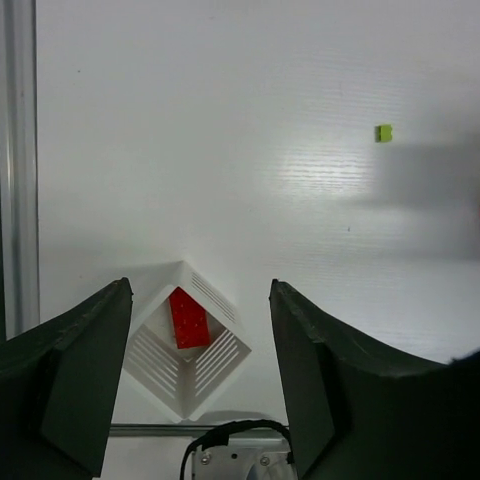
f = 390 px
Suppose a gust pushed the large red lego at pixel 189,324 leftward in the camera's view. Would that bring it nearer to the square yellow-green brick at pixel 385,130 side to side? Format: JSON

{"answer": "no"}

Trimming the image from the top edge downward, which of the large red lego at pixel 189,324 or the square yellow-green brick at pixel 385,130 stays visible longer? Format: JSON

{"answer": "the large red lego"}

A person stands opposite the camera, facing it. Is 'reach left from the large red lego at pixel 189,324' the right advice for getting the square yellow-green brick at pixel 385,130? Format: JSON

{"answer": "yes"}

